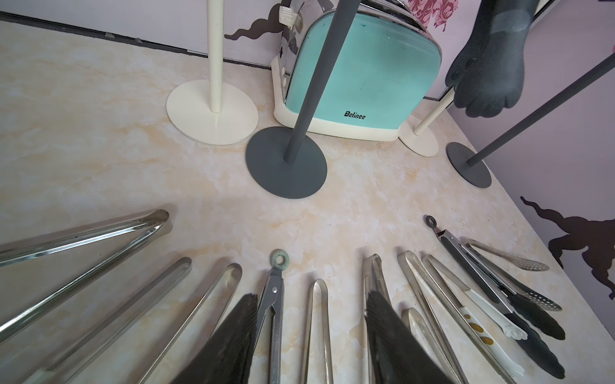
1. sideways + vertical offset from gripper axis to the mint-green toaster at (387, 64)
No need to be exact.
The in-plane displacement from the gripper axis to the mint-green toaster at (387, 64) amounts to 12 cm right and 9 cm up.
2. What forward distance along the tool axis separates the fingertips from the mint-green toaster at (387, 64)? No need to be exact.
About 30 cm, forward only.
